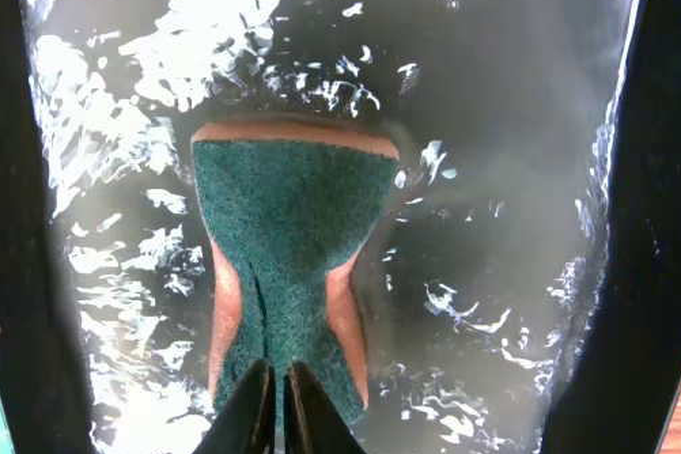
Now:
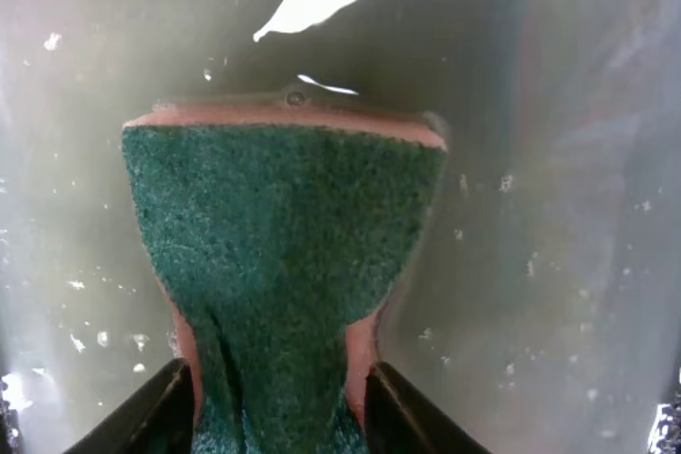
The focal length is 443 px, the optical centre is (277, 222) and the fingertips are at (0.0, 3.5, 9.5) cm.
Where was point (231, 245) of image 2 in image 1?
[262, 216]
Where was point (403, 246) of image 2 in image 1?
[369, 219]
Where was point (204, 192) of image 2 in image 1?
[245, 183]
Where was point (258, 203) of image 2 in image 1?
[280, 190]
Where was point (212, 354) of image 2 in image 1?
[249, 287]
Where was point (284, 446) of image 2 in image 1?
[292, 347]
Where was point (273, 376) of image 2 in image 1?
[286, 301]
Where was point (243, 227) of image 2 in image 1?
[270, 205]
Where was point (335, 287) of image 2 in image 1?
[326, 244]
